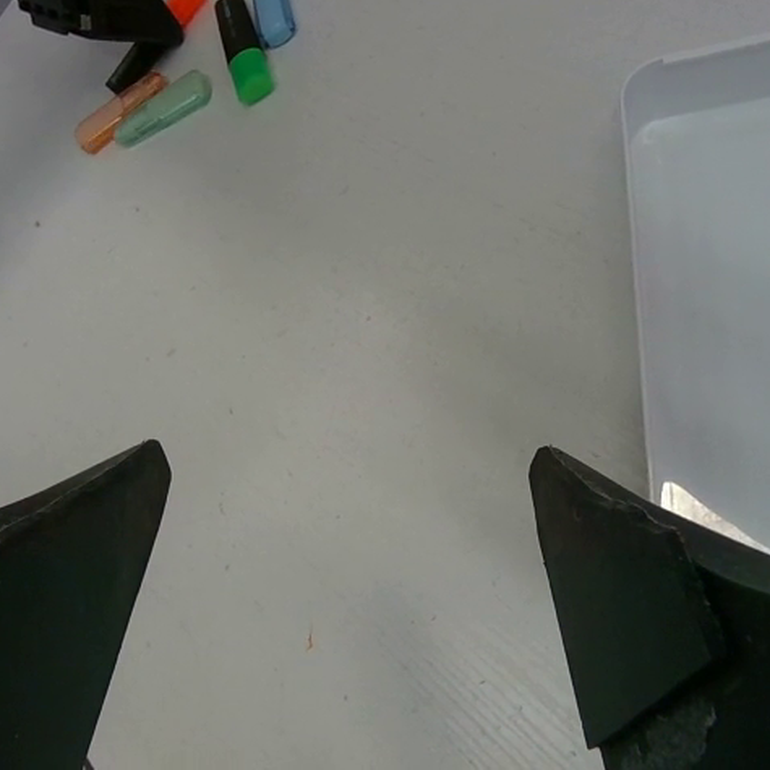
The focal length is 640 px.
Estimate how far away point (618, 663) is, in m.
0.10
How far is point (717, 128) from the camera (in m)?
0.30
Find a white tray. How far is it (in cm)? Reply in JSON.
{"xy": [765, 373], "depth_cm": 27.0}
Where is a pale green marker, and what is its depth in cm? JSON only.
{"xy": [188, 93], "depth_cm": 45.9}
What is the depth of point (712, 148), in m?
0.30
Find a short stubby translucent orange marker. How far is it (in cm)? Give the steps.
Location: (94, 130)
Edges: (79, 145), (162, 77)
Apparent size = √((162 - 79)² + (145 - 77)²) = 107 px
Actual size ≈ 8.6 cm
Distance from the camera = focal length · actual size / apparent size = 640 · 8.6 / 107 = 51.4 cm
